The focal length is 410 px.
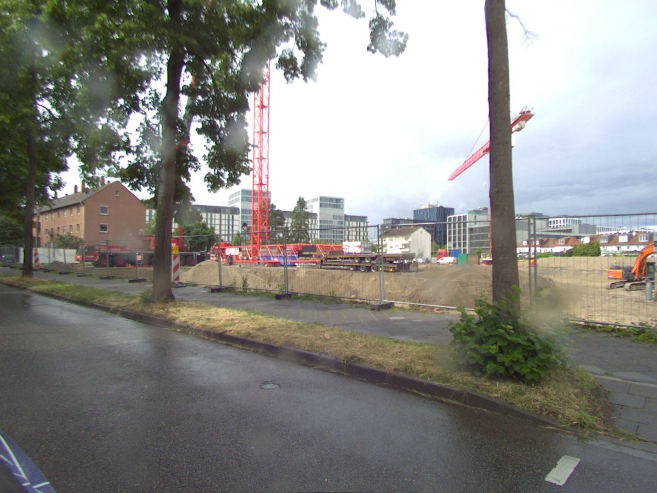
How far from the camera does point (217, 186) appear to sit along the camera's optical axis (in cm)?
1236

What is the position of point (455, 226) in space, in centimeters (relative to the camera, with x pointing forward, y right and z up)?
(858, 267, 41)

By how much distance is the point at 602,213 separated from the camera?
6722mm

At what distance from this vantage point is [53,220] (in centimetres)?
7437

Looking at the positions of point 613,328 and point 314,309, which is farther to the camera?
point 314,309

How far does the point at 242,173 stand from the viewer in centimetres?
1266

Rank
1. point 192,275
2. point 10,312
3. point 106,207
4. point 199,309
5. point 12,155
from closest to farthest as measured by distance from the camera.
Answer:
point 199,309
point 10,312
point 12,155
point 192,275
point 106,207

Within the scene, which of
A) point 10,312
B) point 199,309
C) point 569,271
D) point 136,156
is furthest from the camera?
point 569,271

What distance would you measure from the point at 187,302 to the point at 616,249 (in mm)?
9370

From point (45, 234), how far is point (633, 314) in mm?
88333

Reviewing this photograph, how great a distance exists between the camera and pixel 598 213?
6744mm

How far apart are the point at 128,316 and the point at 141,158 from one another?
4.60 meters

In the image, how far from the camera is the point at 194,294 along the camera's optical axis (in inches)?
537

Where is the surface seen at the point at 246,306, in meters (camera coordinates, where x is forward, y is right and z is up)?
(10.33, -2.06, -1.47)

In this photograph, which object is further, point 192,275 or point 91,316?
point 192,275

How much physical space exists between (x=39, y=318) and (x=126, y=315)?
1.81 meters

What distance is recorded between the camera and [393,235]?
31.2 feet

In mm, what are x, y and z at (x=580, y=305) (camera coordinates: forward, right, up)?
(30212, 18694, -4282)

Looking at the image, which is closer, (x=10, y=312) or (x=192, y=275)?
(x=10, y=312)

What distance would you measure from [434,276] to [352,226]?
86.1ft

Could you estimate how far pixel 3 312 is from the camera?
10.2m

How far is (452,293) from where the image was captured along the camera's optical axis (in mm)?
31270

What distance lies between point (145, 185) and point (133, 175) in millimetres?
474
